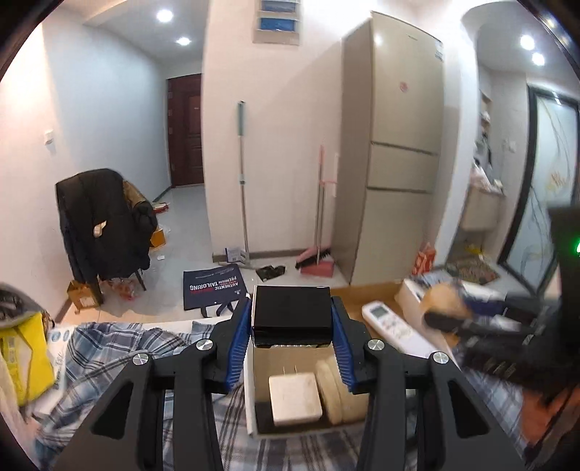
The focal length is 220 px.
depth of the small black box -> 105 mm
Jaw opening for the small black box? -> 39 mm
